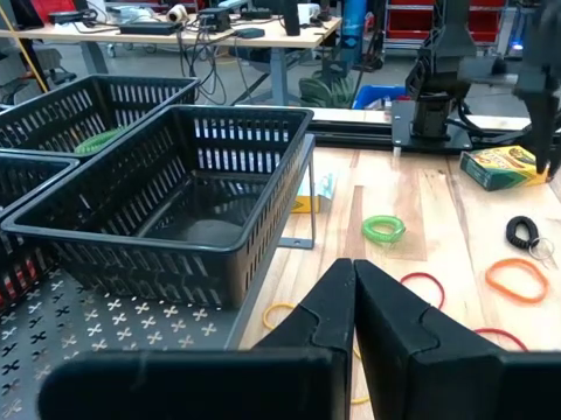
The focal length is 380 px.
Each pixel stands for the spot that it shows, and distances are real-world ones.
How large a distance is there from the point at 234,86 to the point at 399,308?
329.2 centimetres

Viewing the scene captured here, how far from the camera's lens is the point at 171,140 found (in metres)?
0.30

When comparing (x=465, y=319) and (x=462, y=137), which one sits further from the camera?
(x=462, y=137)

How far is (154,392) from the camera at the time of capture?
0.04 meters

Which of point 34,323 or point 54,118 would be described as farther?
point 54,118

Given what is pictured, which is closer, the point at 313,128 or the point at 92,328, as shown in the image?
the point at 92,328

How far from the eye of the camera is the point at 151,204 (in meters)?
0.27

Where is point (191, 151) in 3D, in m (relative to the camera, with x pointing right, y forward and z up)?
(-0.069, 0.307, 0.046)

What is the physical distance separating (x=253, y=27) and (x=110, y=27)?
76.1cm

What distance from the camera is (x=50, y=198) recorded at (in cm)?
19.6

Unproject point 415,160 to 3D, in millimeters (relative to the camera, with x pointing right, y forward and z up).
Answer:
(217, 590, 80)

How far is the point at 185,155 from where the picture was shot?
12.10 inches

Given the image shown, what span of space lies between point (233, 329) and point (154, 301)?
4.7cm

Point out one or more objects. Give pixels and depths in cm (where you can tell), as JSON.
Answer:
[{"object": "key ring", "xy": [523, 233]}, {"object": "grey perforated shelf", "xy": [96, 327], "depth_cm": 19.3}]

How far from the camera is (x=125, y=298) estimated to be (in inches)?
8.16

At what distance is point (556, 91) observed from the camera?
1.075 feet

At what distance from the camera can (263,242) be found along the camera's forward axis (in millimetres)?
211

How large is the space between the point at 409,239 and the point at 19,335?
1.203 feet
